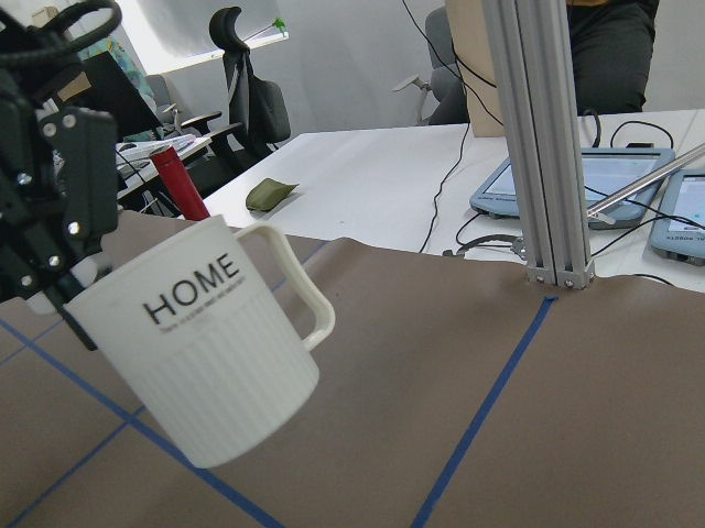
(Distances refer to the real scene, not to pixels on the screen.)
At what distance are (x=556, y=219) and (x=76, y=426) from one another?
63.8cm

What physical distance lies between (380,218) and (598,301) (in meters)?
0.596

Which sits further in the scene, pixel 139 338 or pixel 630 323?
pixel 630 323

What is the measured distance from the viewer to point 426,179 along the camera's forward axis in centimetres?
117.1

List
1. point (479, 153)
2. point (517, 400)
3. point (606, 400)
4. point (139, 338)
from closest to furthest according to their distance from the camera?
point (139, 338) → point (606, 400) → point (517, 400) → point (479, 153)

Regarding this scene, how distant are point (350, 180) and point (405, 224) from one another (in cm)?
33.0

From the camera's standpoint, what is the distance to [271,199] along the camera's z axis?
1.314 meters

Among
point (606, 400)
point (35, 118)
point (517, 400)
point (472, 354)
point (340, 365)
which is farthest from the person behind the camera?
point (340, 365)

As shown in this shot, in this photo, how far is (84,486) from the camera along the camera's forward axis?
1.851 ft

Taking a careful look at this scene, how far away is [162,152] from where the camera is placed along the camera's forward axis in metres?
1.255

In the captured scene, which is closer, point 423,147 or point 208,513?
point 208,513

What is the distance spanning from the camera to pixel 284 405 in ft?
0.831

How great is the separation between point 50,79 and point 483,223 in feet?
2.521

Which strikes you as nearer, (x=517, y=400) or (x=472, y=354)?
(x=517, y=400)

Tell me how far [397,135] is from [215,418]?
51.98 inches

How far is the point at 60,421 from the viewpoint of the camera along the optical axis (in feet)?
2.227

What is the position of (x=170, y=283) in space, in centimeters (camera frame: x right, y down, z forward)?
(-8.3, 0.9, 22.9)

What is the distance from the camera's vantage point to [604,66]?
1.216m

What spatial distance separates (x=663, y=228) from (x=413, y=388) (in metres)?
0.457

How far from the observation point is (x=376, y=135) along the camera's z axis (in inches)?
60.37

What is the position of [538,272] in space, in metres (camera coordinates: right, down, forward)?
(0.210, 0.011, 0.582)

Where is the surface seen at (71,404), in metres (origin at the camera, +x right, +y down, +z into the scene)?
(-0.392, 0.197, 0.704)

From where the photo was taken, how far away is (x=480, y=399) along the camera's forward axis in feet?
1.608
